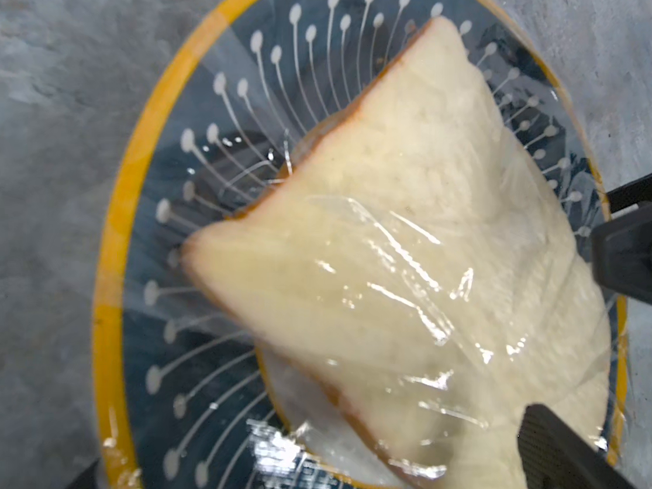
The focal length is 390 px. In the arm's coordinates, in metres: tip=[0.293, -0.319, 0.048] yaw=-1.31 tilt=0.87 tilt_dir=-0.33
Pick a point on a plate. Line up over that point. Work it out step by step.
Plate: pixel (214, 472)
Where the gripper would land: (352, 419)
Gap right in the picture ≈ -0.029 m
Gap up in the picture ≈ -0.008 m
Picture right, in the arm's axes = (cos(yaw), sin(yaw)) = (cos(-1.31), sin(-1.31)) = (0.258, -0.966)
Picture up, in the arm's axes = (-sin(yaw), cos(yaw)) = (0.966, 0.258)
Move = gap right × picture right + gap up × picture up = -0.029 × (0.258, -0.966) + (-0.008) × (0.966, 0.258) = (-0.015, 0.026) m
Goal = tip + move = (0.293, -0.319) + (-0.015, 0.026) = (0.278, -0.293) m
Distance to move = √((-0.015)² + 0.026²) = 0.030 m
Lined up before moving (within 0.02 m)? 0.030 ≥ 0.02, so no
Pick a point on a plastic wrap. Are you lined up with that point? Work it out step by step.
Plastic wrap: pixel (311, 328)
Where the gripper would land: (352, 419)
Gap right in the picture ≈ -0.015 m
Gap up in the picture ≈ 0.022 m
Picture right, in the arm's axes = (cos(yaw), sin(yaw)) = (cos(-1.31), sin(-1.31)) = (0.258, -0.966)
Picture up, in the arm's axes = (-sin(yaw), cos(yaw)) = (0.966, 0.258)
Move = gap right × picture right + gap up × picture up = -0.015 × (0.258, -0.966) + 0.022 × (0.966, 0.258) = (0.017, 0.020) m
Goal = tip + move = (0.293, -0.319) + (0.017, 0.020) = (0.310, -0.299) m
Distance to move = √(0.017² + 0.020²) = 0.026 m
Lined up (within 0.02 m)? 0.026 ≥ 0.02, so no
